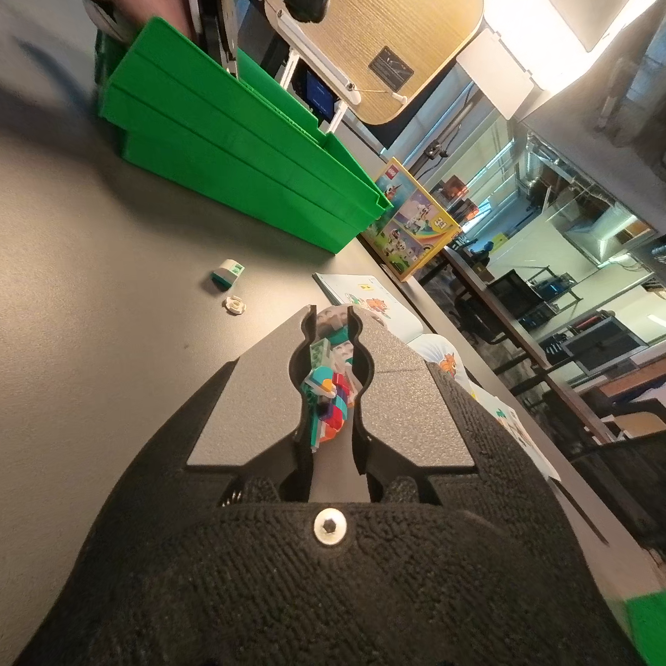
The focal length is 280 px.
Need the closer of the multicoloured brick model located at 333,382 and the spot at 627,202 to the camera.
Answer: multicoloured brick model located at 333,382
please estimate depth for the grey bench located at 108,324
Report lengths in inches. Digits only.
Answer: 5.6
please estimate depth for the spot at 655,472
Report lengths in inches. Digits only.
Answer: 55.3
